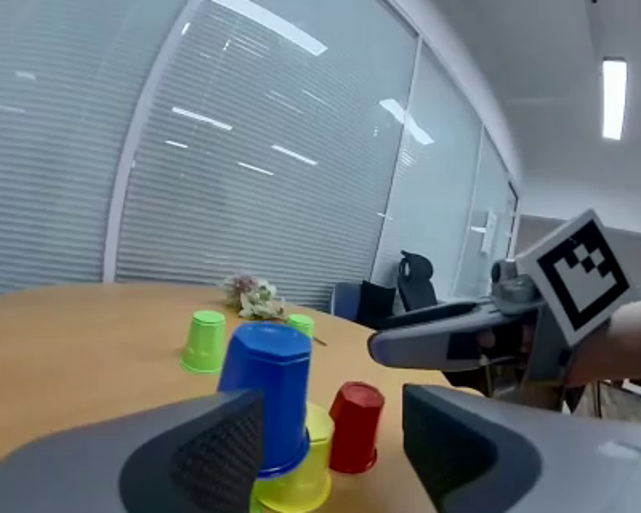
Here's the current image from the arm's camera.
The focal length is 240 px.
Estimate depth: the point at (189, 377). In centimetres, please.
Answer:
29.2 centimetres
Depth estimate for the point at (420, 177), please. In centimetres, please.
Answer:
136.0 centimetres
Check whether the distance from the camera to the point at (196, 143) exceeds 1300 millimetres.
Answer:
No
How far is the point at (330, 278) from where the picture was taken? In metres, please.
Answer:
1.087 metres
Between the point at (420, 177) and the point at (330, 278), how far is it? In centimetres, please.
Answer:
85.0 centimetres
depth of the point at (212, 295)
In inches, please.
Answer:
27.2 inches
